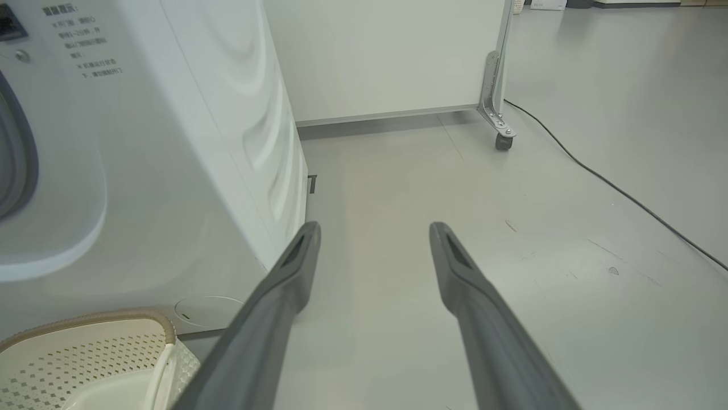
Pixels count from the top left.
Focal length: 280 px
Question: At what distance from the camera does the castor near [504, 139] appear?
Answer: Roughly 77.4 cm.

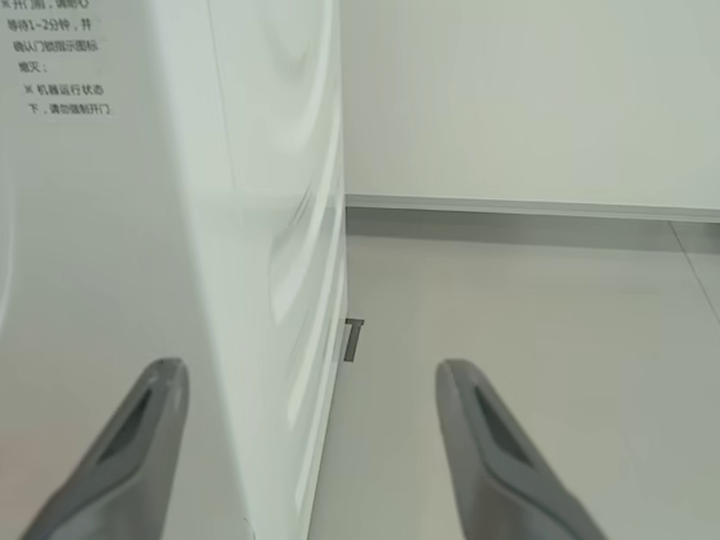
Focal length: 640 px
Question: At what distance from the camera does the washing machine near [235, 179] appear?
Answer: Roughly 29.0 cm.

